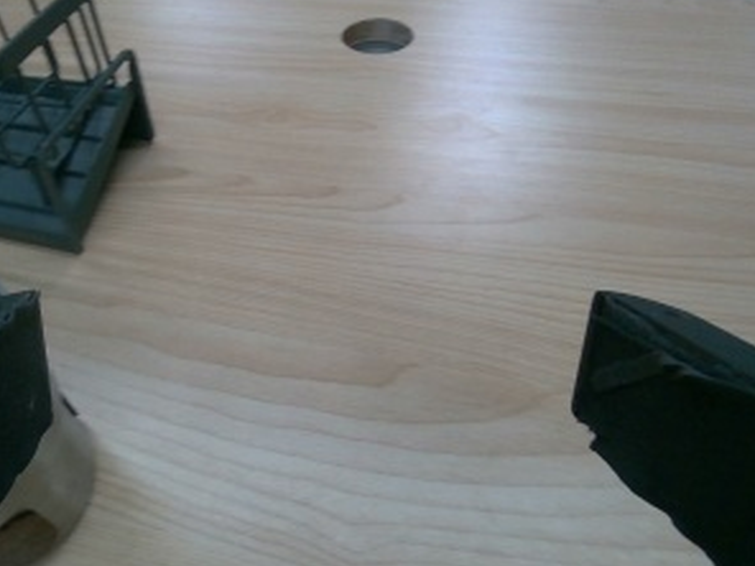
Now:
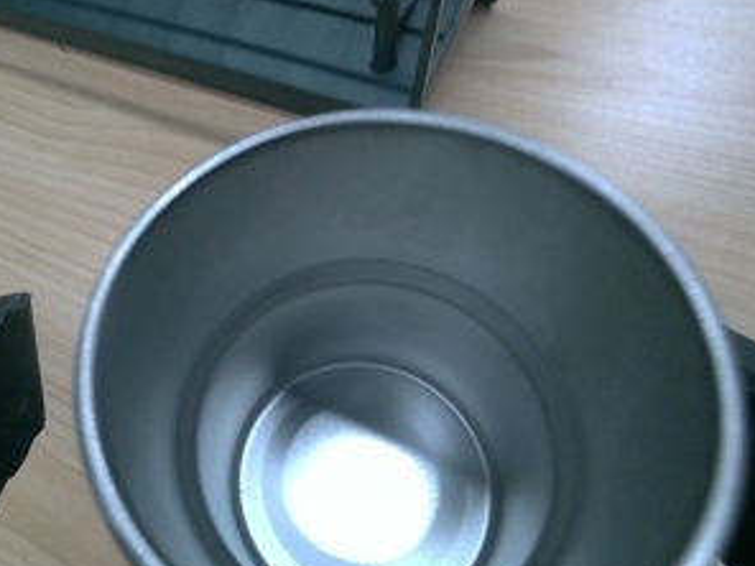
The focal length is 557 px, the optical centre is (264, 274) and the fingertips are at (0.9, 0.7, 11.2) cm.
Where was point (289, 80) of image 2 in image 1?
out of view
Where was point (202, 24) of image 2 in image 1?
out of view
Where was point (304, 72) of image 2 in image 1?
[2, 210]
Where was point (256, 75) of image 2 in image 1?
out of view
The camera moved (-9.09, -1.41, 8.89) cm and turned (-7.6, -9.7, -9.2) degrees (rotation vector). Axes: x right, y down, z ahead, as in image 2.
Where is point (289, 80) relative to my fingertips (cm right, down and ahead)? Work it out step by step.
In image 1: out of view, so can't triangulate
Depth ≈ 20.5 cm
Right of the camera = (x − centre x) × depth / focal length = (289 − 264) × 20.5 / 557 = 0.9 cm
Down from the camera = (y − centre y) × depth / focal length = (80 − 274) × 20.5 / 557 = -7.1 cm
Offset = (right, down, depth) − fingertips = (0.9, -7.1, 20.5) − (0.9, 0.7, 11.2) = (0.0, -7.8, 9.3) cm
Between the fingers? no
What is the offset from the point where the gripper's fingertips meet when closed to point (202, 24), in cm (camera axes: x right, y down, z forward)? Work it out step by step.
In image 1: out of view, so can't triangulate
Depth ≈ 22.4 cm
Right of the camera = (x − centre x) × depth / focal length = (202 − 264) × 22.4 / 557 = -2.5 cm
Down from the camera = (y − centre y) × depth / focal length = (24 − 274) × 22.4 / 557 = -10.1 cm
Offset = (right, down, depth) − fingertips = (-2.5, -10.1, 22.4) − (0.9, 0.7, 11.2) = (-3.4, -10.8, 11.2) cm
Between the fingers? no
